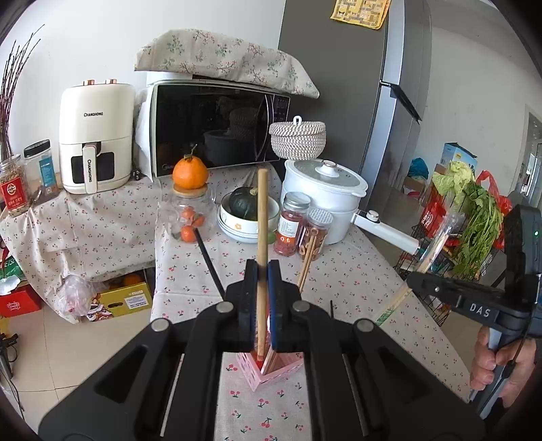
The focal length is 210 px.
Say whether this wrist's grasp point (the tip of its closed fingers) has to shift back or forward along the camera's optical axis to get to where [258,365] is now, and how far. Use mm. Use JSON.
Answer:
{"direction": "forward", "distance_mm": 56}

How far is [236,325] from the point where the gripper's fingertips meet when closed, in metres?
0.059

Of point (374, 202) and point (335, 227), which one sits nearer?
point (335, 227)

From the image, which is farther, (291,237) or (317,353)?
(291,237)

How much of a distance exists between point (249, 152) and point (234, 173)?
90 mm

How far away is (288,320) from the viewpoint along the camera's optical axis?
75 mm

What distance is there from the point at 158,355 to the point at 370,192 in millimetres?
777

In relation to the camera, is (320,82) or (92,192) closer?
(92,192)

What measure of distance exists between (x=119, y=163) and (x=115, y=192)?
0.256ft

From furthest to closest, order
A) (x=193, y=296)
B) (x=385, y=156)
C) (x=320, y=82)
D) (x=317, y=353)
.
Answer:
(x=320, y=82), (x=385, y=156), (x=193, y=296), (x=317, y=353)

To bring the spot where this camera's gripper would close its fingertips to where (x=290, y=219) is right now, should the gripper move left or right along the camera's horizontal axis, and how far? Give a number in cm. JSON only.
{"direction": "right", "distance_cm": 6.2}

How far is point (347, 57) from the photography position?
57.5cm

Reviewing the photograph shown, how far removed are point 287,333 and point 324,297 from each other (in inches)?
14.80

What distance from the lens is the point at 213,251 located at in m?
0.467

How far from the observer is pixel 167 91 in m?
0.390

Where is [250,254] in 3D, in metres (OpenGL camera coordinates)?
(-0.027, -0.095, -0.482)

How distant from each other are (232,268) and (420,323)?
18.27 inches

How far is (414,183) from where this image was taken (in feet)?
6.936

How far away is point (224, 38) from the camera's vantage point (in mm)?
383

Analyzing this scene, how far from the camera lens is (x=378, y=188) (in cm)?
73.0

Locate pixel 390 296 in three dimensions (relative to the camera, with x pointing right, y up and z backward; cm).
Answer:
(30.9, -20.0, -40.4)

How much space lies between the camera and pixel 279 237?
482 millimetres

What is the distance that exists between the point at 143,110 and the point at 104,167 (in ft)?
0.589

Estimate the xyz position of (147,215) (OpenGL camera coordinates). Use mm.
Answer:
(-339, -6, -554)

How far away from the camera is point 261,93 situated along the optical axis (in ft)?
1.834

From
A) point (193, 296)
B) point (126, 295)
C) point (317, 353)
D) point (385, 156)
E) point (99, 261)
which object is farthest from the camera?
point (385, 156)

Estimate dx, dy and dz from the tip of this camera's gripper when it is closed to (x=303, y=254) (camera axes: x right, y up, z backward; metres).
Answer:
(0.101, -0.063, -0.358)
